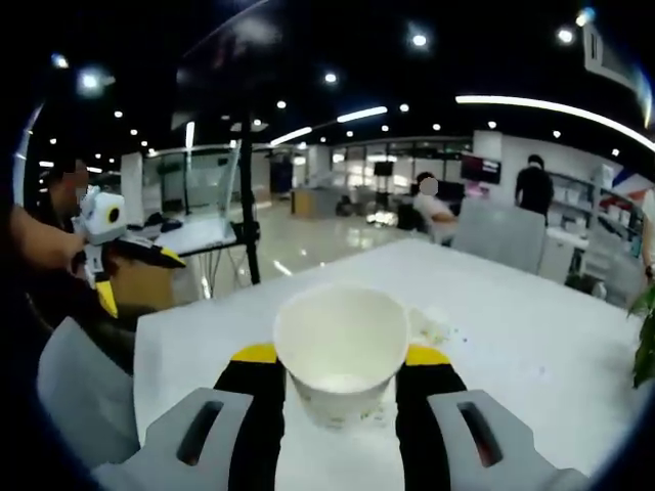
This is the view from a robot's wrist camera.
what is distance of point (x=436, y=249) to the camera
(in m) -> about 0.943 meters
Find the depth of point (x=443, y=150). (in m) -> about 4.627 meters
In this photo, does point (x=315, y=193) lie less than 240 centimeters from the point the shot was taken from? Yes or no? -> no
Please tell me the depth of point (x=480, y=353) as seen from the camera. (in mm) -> about 320 millimeters
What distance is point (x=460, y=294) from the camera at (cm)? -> about 54.7 centimeters
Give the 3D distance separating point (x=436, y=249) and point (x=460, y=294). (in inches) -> about 17.0 inches
